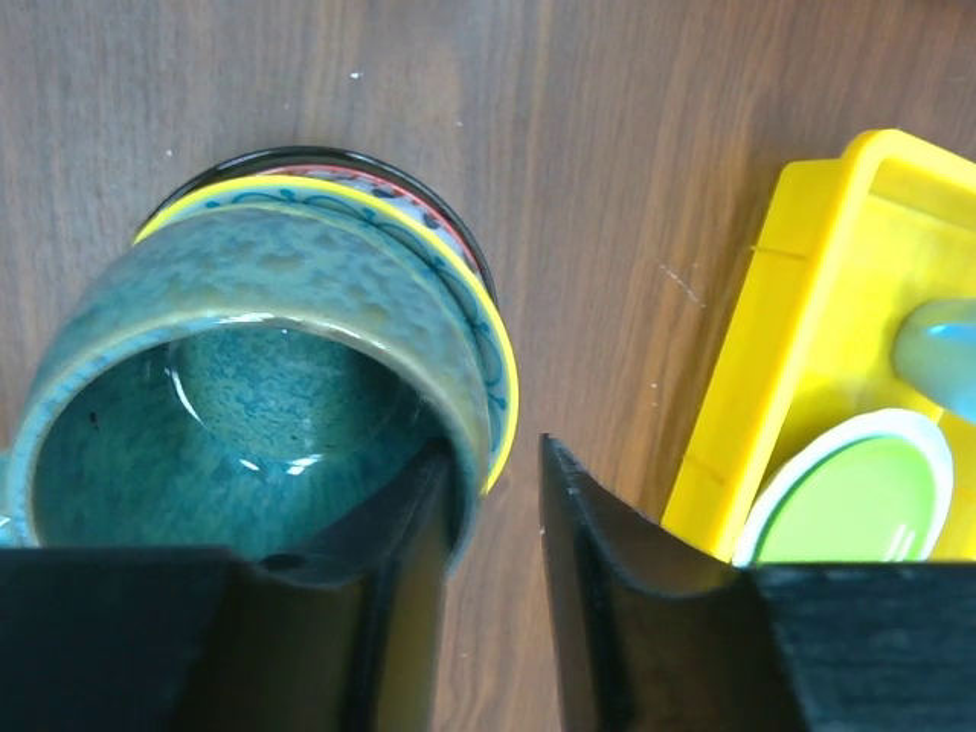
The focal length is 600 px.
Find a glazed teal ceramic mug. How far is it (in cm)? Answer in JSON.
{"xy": [263, 362], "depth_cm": 18.5}
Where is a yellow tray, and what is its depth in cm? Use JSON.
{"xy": [870, 229], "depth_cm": 35.5}
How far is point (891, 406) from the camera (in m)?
0.412
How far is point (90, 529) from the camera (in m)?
0.140
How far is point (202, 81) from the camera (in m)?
0.224
